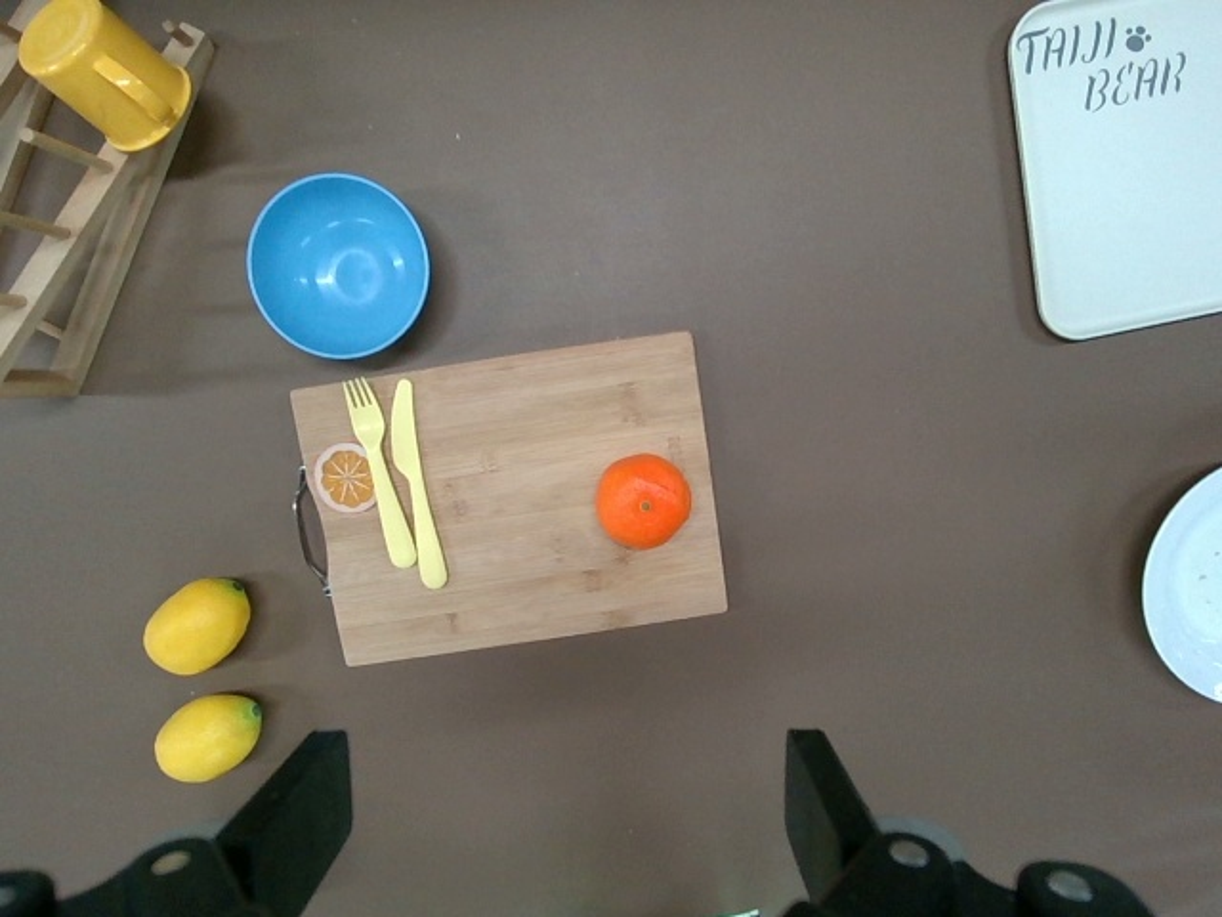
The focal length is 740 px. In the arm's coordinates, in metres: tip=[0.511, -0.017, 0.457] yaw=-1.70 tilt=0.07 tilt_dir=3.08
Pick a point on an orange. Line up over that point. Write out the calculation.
Orange: at (642, 501)
Where the gripper would land: (602, 455)
Offset right in the image ≈ 0.031 m
Offset up in the image ≈ -0.026 m
Image right, in the arm's axes = (cos(yaw), sin(yaw)) = (cos(-1.70), sin(-1.70)) = (-0.129, -0.992)
Image up, in the arm's axes = (-sin(yaw), cos(yaw)) = (0.992, -0.129)
Move = offset right × image right + offset up × image up = 0.031 × (-0.129, -0.992) + (-0.026) × (0.992, -0.129) = (-0.030, -0.027) m
Target = tip + move = (0.511, -0.017) + (-0.030, -0.027) = (0.481, -0.044) m
Distance to move = √((-0.030)² + (-0.027)²) = 0.040 m
Lined up before the move (within 0.02 m)? 0.040 ≥ 0.02, so no
